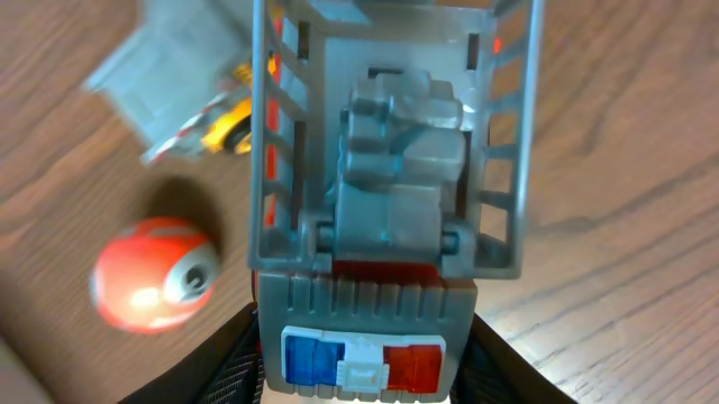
Operator: The surface at (36, 181): less than 100 millimeters from camera? Reply YES or NO.
Robot: NO
Operator: Quick one: depth of the grey caged toy vehicle @ (392, 146)? No need to be exact.
Robot: approx. 68 millimeters
Operator: Measure the straight-line distance from the grey caged toy vehicle @ (392, 146) to the red ball @ (152, 275). No need to be exact.
Robot: approx. 154 millimeters
Operator: Estimate how far from the lens the surface at (112, 192) is. No need to be exact.
Robot: approx. 230 millimeters
Operator: Work out which of the surface at (109, 181) and the grey-and-yellow toy truck @ (180, 83) is closer to the camera.
Robot: the grey-and-yellow toy truck @ (180, 83)
